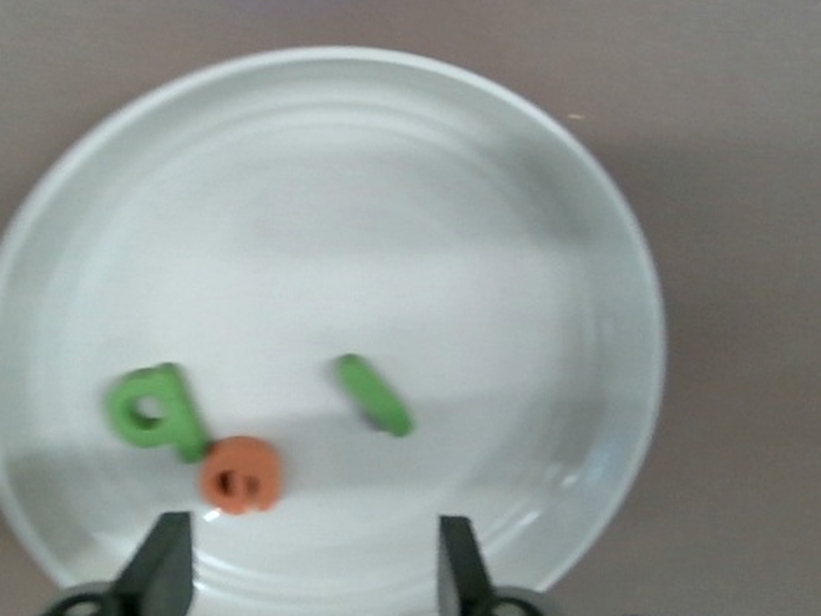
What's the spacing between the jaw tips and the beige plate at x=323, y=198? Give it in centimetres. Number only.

9.7

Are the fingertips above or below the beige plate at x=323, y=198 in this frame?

below

